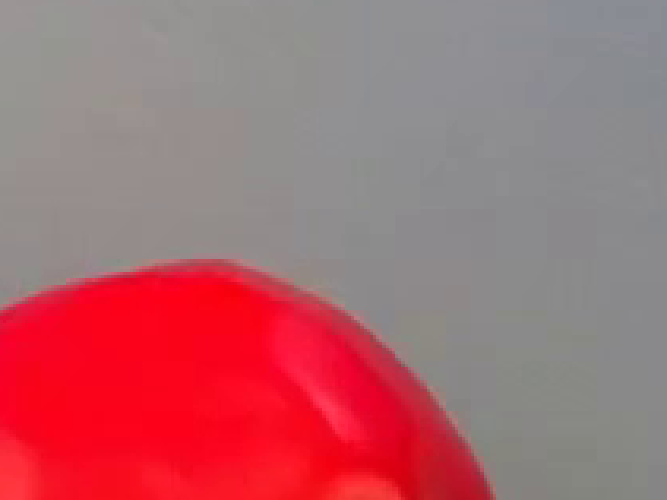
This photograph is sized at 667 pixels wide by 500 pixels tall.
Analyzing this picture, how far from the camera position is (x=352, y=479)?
0.082 metres

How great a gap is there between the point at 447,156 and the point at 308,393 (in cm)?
8.9

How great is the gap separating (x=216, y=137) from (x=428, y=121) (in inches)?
1.31

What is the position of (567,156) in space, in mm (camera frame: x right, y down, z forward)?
(35, -14, 173)

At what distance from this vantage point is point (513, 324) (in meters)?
0.161

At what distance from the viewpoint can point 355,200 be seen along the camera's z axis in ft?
0.534

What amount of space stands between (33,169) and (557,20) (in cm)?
8.8

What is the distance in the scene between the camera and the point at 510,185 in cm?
16.9

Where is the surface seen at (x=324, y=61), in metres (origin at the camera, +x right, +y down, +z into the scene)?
(-0.003, -0.029, 0.170)

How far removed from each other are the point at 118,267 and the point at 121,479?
0.076 m

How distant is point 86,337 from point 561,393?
0.091 metres

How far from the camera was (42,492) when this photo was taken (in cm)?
7.7

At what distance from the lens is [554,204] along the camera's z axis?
0.169 metres

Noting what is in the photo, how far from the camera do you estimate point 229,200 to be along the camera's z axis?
0.158 m

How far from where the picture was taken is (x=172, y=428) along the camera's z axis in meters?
0.081

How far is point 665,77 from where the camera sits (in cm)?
18.2

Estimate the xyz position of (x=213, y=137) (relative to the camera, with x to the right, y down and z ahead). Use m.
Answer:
(-0.019, -0.017, 0.162)
